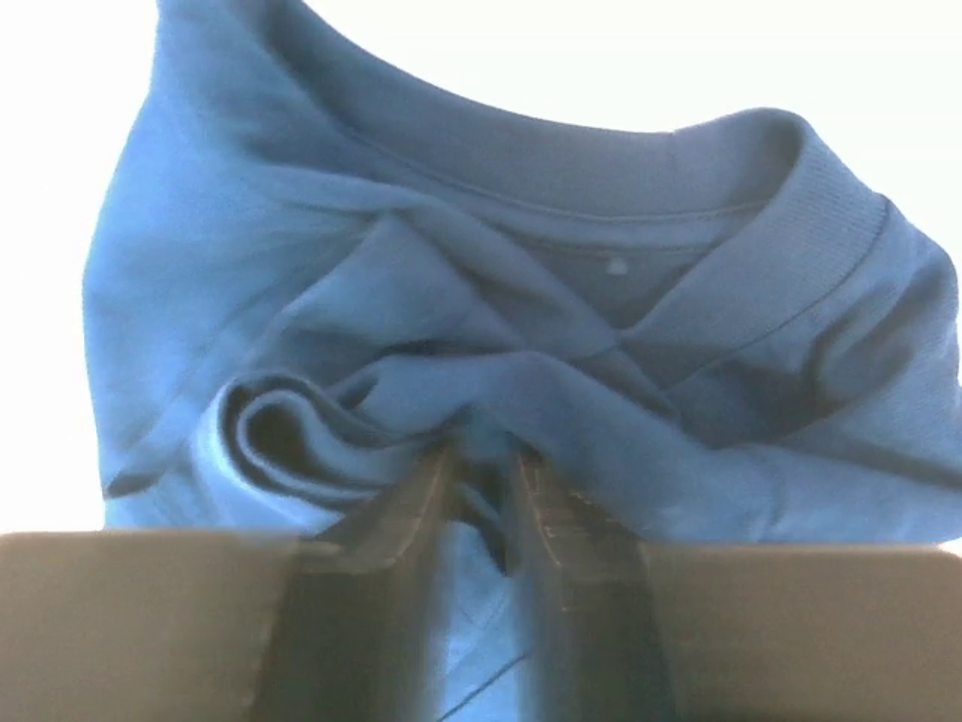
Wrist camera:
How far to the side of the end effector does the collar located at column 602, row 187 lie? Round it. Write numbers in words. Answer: Right by one inch
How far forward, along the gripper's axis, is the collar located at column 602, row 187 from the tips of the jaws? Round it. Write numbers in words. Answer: One inch
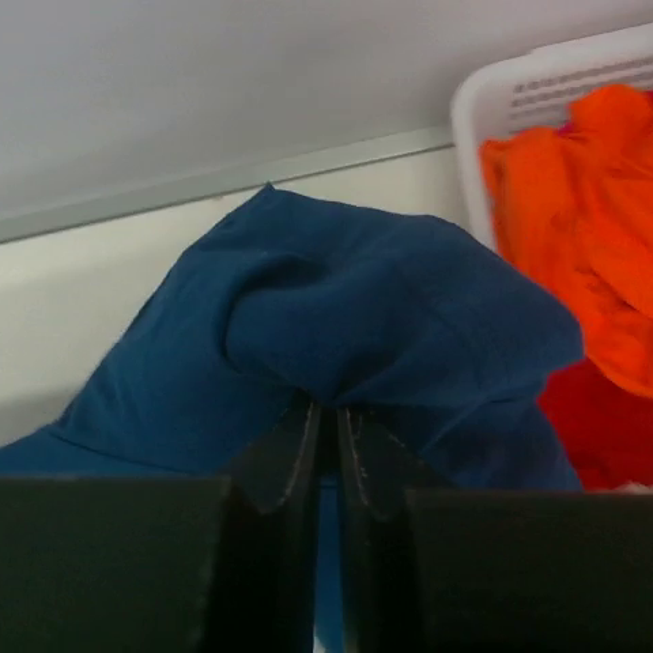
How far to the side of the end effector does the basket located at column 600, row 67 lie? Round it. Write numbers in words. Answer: Right by seven inches
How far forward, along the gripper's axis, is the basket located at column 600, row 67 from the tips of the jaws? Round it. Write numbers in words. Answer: Twelve inches
